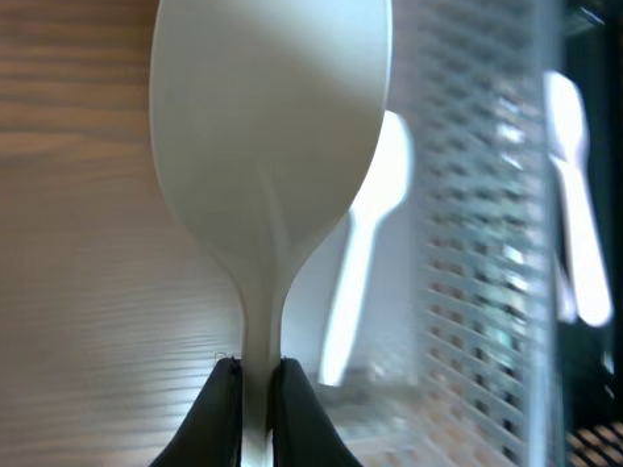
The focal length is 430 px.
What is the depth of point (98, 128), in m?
0.24
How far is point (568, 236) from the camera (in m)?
0.27
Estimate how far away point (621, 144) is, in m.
0.26
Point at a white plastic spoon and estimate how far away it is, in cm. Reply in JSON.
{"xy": [567, 113], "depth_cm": 26.0}
